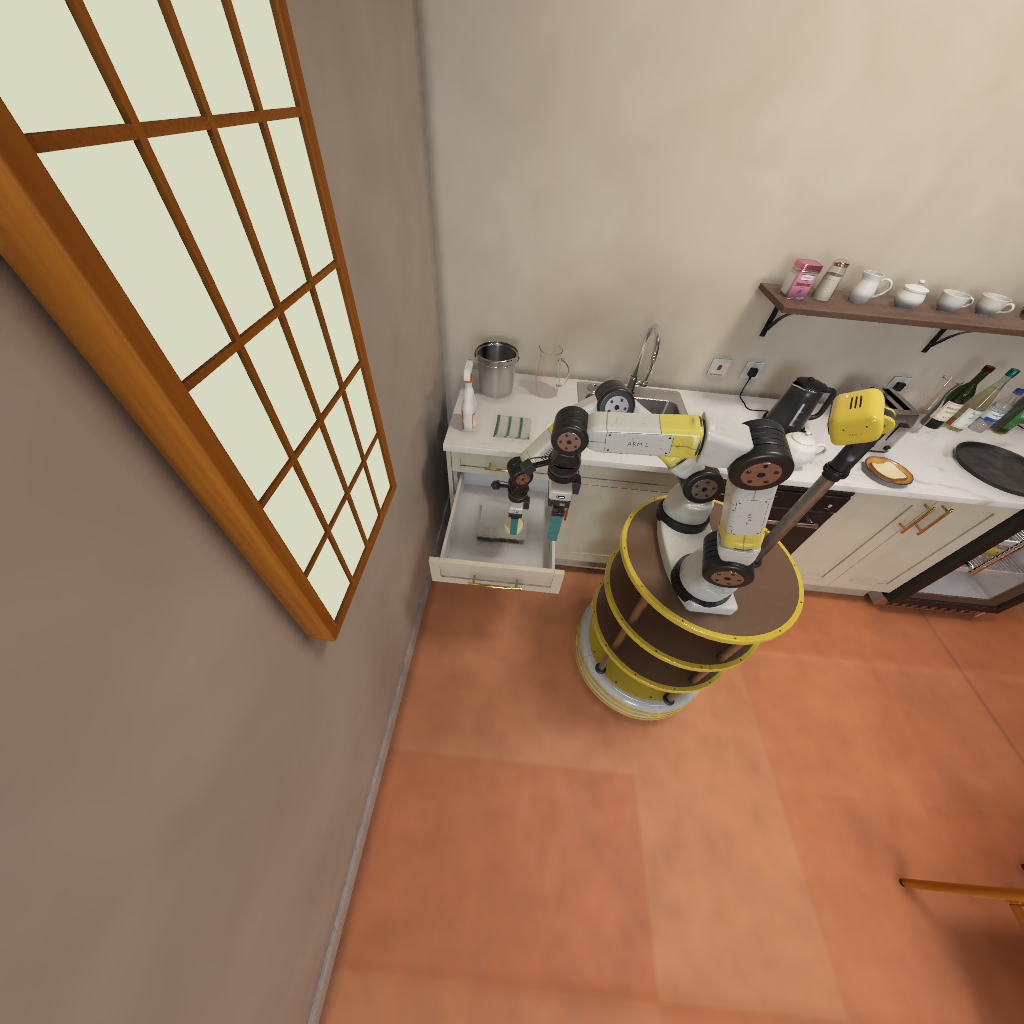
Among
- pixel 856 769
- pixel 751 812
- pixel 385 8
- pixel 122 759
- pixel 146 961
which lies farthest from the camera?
pixel 856 769

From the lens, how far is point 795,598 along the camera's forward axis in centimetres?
118.2

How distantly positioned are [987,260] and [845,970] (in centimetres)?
260.0

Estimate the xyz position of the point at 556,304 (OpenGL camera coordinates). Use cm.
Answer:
(19.8, 92.4, -170.7)

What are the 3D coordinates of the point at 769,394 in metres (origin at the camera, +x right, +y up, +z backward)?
(1.304, 0.595, -1.942)

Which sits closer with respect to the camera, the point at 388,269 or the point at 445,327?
the point at 388,269

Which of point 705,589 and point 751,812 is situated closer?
point 705,589

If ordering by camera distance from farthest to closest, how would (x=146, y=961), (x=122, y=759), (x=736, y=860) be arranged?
(x=736, y=860), (x=146, y=961), (x=122, y=759)

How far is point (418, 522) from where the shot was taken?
1.78 meters

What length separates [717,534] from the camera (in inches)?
37.23

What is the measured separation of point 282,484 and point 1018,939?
2774 mm

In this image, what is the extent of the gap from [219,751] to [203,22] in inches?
37.65

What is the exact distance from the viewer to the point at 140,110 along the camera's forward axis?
0.36 m

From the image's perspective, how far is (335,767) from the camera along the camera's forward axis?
1108mm

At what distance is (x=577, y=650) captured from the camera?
5.992 feet

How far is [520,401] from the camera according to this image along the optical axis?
1785 mm

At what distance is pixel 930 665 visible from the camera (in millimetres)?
2016

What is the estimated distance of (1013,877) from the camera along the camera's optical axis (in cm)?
147.0

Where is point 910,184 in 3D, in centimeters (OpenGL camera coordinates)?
(137.9, 113.3, -132.7)

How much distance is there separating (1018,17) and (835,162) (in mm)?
428

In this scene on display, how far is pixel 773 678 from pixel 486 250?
239.8 cm

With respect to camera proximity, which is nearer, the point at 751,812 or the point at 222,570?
the point at 222,570

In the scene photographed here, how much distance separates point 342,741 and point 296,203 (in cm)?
129.5
